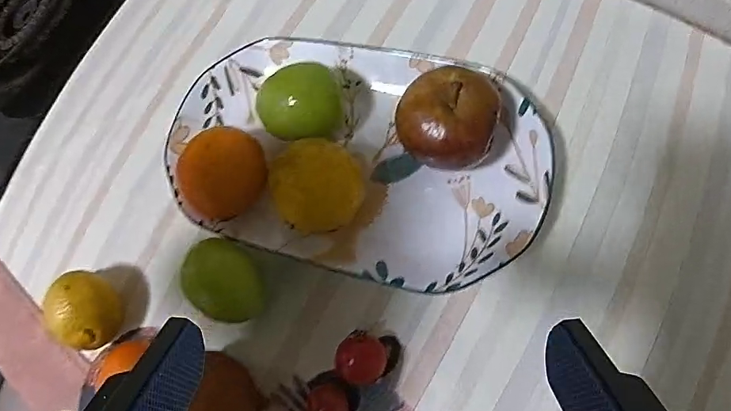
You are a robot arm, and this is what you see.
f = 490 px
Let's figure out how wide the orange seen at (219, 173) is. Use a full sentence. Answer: The orange seen at (219, 173) measures 6 cm across.
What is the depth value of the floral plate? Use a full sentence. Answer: Seen from the camera, the floral plate lies at a depth of 31 cm.
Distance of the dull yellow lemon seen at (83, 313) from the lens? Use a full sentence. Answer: From where the picture was taken, the dull yellow lemon seen at (83, 313) is about 29 cm away.
